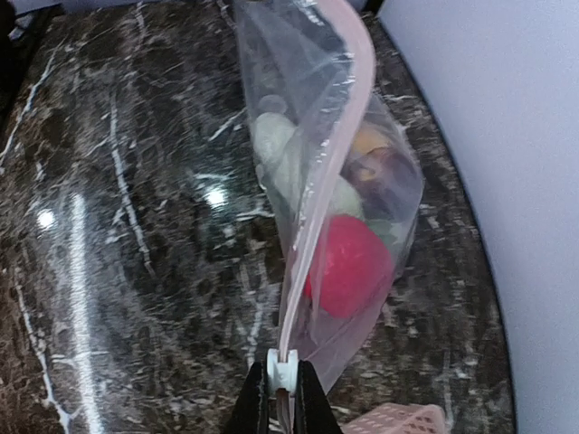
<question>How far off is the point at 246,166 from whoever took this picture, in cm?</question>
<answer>~37.7 cm</answer>
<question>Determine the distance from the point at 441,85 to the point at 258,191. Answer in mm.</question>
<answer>~402 mm</answer>
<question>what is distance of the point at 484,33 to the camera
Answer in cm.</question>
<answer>~36.4 cm</answer>
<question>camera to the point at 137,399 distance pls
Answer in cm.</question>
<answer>~25.8 cm</answer>
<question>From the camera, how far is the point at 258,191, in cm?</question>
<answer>~37.0 cm</answer>
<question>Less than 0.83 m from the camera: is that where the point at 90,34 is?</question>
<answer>yes</answer>
